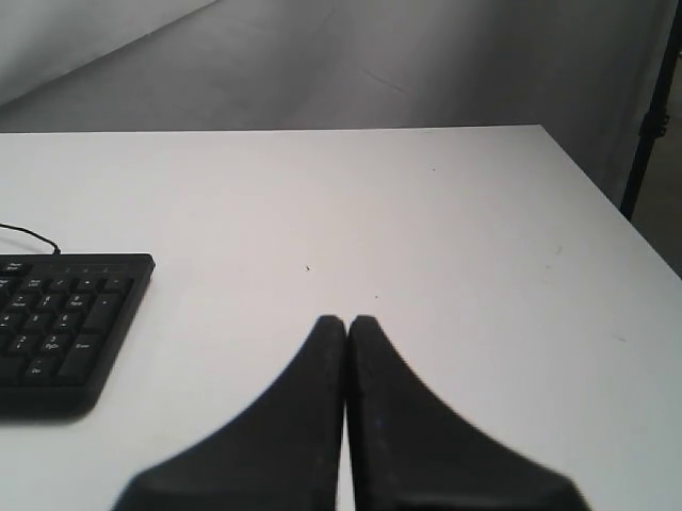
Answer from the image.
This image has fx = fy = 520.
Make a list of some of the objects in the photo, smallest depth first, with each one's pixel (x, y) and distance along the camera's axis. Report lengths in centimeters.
black keyboard: [65, 320]; 34.7 cm
black metal pole: [654, 124]; 86.7 cm

